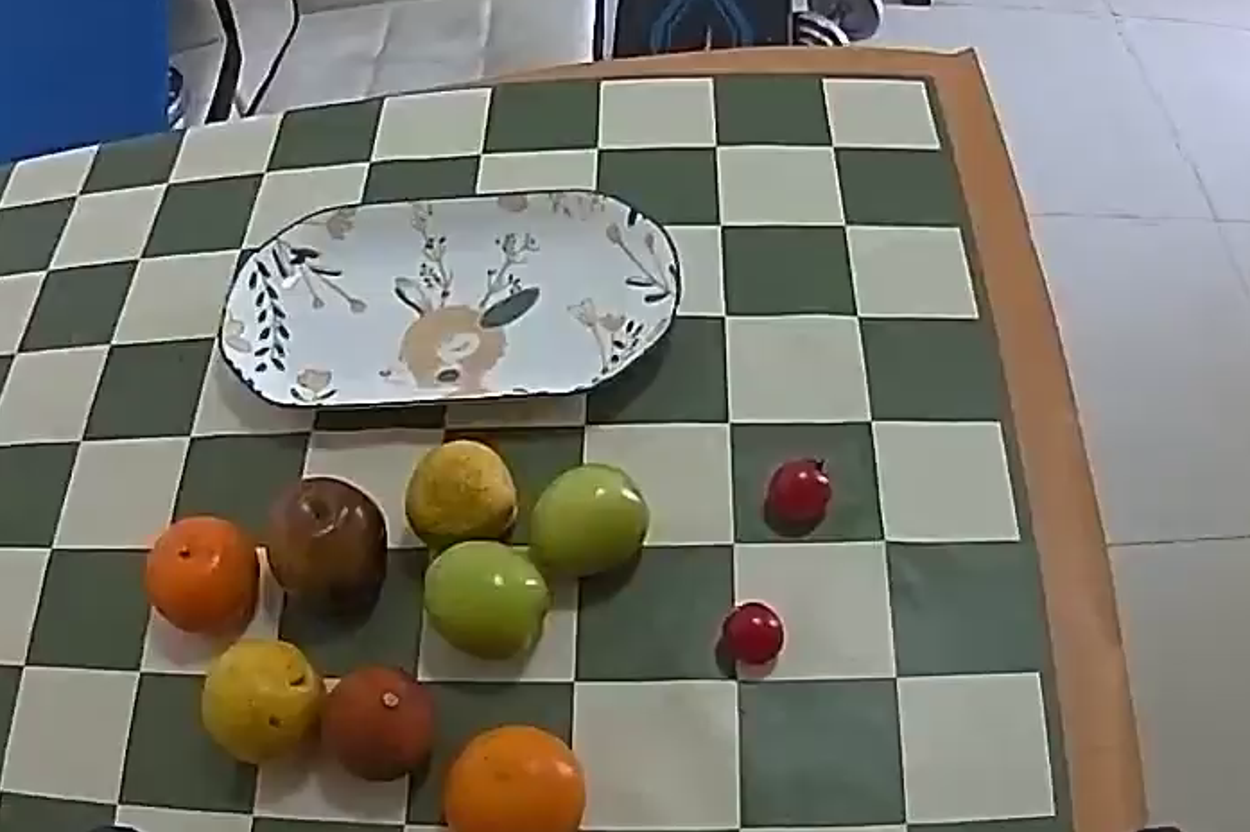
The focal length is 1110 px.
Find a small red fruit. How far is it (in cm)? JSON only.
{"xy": [797, 494], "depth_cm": 56.4}
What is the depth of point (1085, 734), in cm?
51.0
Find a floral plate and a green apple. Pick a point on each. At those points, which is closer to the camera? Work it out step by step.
Floral plate: pixel (528, 291), depth: about 65.2 cm
Green apple: pixel (486, 590), depth: about 51.8 cm
Comparison: 51.8 < 65.2
Answer: green apple
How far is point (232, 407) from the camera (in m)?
0.634
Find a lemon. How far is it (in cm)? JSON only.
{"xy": [259, 689], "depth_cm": 49.0}
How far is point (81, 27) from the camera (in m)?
1.096
